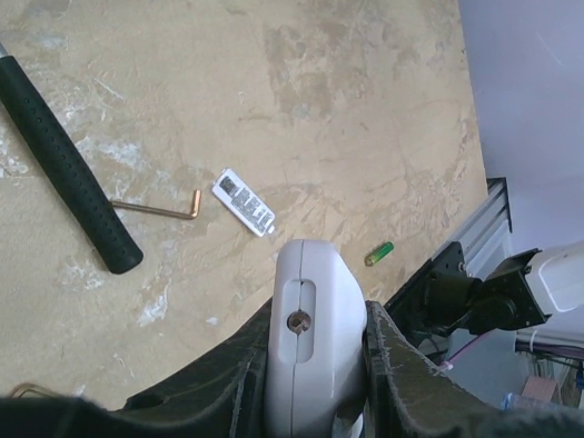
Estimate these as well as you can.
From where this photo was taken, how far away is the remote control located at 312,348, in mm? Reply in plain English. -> It's 100 millimetres away.
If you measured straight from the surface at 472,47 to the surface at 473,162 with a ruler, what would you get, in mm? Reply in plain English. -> About 179 millimetres.
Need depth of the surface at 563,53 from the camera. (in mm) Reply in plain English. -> Roughly 625 millimetres from the viewpoint.
